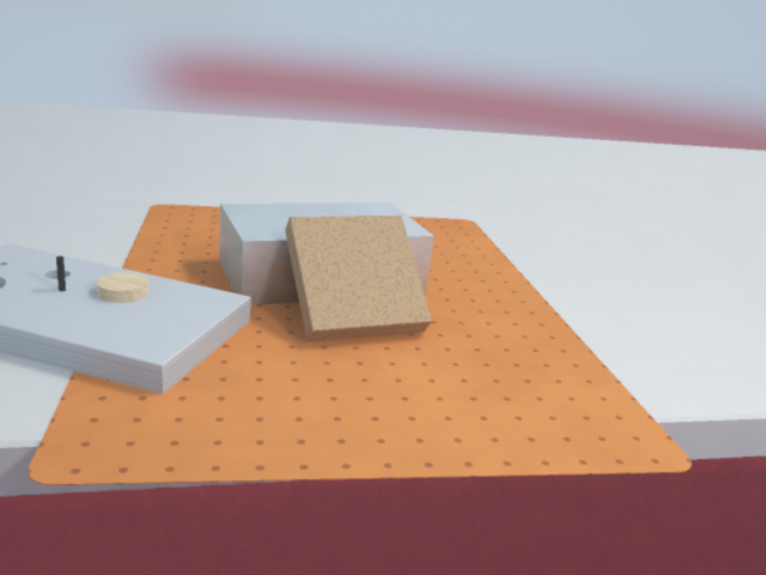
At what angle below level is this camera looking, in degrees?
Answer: 22
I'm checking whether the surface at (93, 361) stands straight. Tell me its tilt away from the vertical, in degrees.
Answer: 0
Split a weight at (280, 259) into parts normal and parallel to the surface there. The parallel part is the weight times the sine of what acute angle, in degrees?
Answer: 90
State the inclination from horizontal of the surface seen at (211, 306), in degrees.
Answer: 0
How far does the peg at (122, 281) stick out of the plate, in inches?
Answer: 0.3
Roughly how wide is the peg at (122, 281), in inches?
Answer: 1.1
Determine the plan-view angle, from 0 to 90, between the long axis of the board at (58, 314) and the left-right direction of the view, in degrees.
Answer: 17
